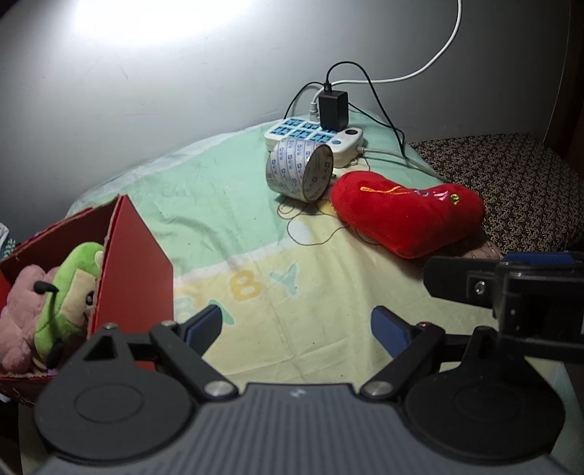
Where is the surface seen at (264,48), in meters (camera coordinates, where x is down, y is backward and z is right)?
(-0.375, -0.424, -0.070)

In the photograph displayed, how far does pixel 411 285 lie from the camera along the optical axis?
0.273 metres

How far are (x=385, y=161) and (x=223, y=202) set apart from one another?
26.6cm

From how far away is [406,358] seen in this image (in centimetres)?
7.3

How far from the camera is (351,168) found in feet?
1.355

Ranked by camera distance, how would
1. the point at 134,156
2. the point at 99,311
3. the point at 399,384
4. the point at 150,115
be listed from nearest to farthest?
the point at 399,384 < the point at 99,311 < the point at 150,115 < the point at 134,156

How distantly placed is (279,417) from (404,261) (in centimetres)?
27.1

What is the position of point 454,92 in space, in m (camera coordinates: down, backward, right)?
(-0.412, -0.574, 0.422)

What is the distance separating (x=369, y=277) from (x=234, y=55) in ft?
1.519

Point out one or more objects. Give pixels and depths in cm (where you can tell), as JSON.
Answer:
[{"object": "pink plush toy", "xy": [18, 310]}, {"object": "open red cardboard box", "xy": [135, 263], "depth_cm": 22.8}]

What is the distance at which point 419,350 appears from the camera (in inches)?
3.03

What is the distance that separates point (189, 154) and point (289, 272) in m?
0.364

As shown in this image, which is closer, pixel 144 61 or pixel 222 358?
pixel 222 358

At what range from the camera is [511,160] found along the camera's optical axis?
0.600 metres

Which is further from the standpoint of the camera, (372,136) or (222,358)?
(372,136)

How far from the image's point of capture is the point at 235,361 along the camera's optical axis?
0.244 metres

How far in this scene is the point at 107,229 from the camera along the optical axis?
0.254 meters

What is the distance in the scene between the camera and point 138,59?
1.175ft
